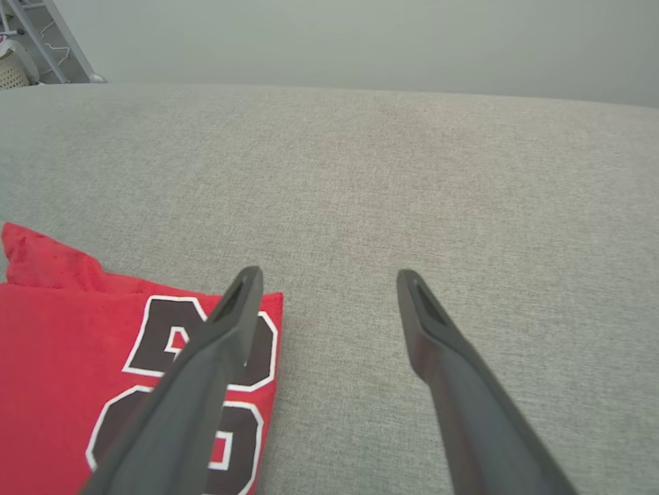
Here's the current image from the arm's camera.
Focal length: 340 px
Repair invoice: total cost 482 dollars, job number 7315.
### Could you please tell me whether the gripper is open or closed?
The gripper is open.

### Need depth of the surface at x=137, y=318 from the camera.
about 187 mm

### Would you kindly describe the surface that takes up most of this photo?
It is a broad, plain grey surface with a fine, fabric-like texture.

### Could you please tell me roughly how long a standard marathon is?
A standard marathon is about 42.2 kilometres long.

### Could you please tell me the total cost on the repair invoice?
The total cost on the repair invoice is 482 dollars.

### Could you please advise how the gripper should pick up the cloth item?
Please pinch a loose edge of the cloth gently and lift it slowly so that it doesn't slip or snag.

